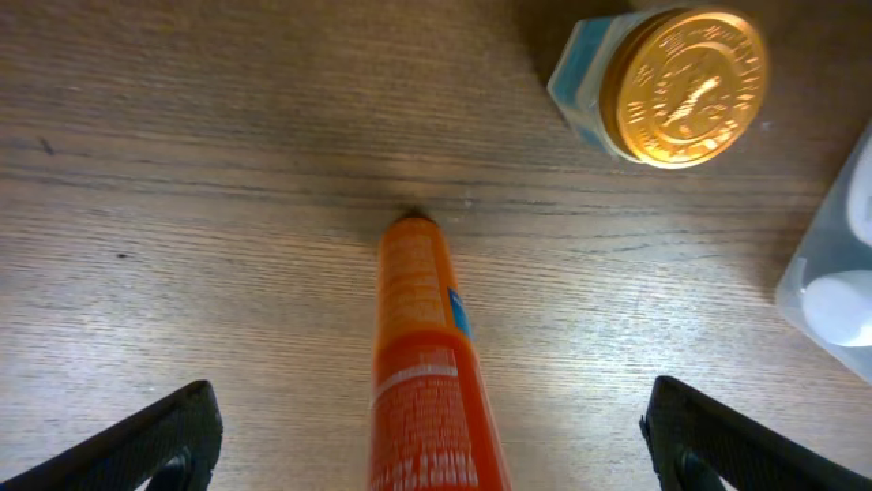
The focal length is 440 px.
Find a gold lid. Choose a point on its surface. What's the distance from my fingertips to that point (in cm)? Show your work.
Where the fingertips would meet: pixel (432, 403), depth: about 9.5 cm
Gold lid: pixel (686, 79), depth: about 11.0 cm
Ahead = object depth - fingertip depth = 11.0 - 9.5 = 1.5 cm
Right of the fingertips: about 6.3 cm
Down from the fingertips: about -7.5 cm
Distance = sqrt(ahead^2 + right^2 + down^2) = sqrt(1.5^2 + 6.3^2 + (-7.5)^2) = 9.9 cm
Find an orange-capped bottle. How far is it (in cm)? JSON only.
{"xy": [433, 449], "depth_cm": 7.8}
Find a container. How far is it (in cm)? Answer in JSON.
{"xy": [824, 287], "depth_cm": 17.5}
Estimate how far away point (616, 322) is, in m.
0.202
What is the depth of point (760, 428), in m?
0.069
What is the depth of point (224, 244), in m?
0.171
